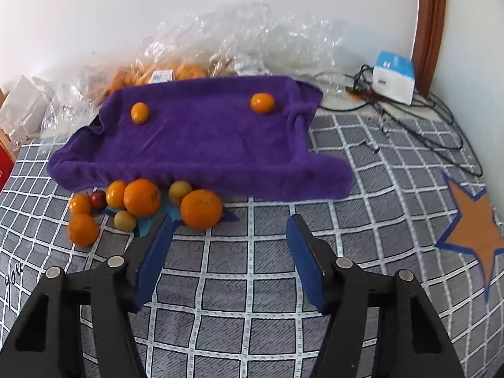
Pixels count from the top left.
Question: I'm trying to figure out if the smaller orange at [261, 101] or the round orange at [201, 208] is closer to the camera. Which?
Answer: The round orange

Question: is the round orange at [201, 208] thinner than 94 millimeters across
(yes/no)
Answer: Yes

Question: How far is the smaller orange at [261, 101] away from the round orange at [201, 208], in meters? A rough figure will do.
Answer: 0.19 meters

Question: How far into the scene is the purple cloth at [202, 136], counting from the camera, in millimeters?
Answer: 312 millimeters

